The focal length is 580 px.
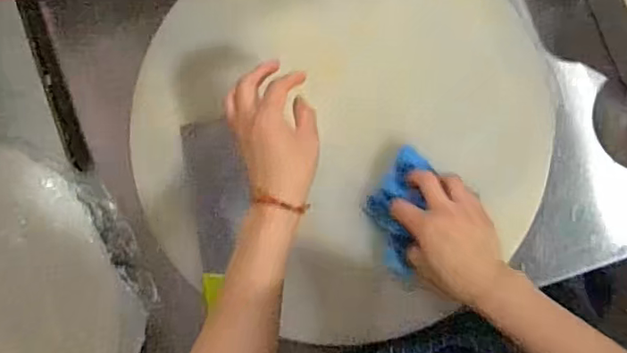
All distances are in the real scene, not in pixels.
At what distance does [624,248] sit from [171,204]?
0.502 meters

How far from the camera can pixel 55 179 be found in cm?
65.2

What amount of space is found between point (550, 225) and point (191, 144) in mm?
415

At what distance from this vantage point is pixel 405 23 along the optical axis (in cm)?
64.9

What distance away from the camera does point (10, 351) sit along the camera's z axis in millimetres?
600

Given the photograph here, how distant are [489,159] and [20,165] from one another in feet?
1.709

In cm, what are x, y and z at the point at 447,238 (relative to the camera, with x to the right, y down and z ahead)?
(12.6, 5.7, 53.7)

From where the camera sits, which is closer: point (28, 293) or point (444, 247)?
point (444, 247)

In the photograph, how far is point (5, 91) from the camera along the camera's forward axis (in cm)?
67.1

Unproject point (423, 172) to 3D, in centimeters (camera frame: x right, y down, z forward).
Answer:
(11.4, -0.5, 58.9)

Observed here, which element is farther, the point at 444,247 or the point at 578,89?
the point at 578,89

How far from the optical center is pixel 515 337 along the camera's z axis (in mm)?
480

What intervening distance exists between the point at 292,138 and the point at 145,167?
0.797 ft

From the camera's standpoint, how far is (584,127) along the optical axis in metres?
0.613

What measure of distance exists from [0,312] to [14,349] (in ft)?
0.142

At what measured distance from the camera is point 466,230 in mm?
542

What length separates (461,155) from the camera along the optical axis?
2.072 ft

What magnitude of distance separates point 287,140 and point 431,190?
0.161 m

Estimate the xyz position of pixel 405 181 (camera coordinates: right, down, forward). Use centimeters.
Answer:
(9.7, 0.5, 60.3)

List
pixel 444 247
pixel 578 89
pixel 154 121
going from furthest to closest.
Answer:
pixel 154 121 > pixel 578 89 > pixel 444 247

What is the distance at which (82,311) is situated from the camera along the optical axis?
0.622 meters

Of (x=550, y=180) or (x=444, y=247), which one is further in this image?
(x=550, y=180)

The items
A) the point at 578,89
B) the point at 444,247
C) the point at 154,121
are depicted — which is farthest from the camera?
the point at 154,121
